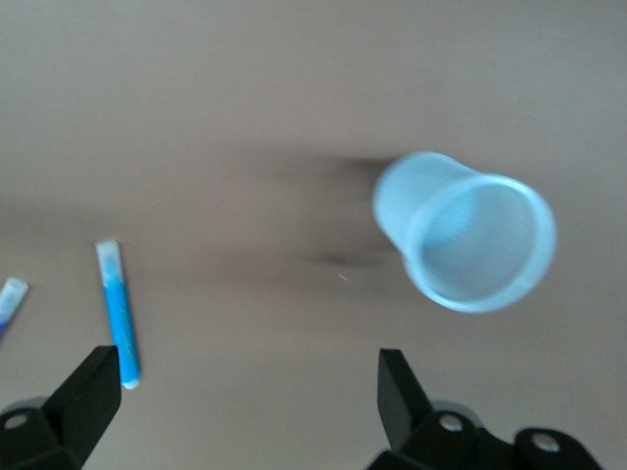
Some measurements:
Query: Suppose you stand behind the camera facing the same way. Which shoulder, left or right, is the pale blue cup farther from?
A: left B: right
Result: A: left
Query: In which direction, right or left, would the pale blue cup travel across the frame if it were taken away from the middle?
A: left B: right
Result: B: right
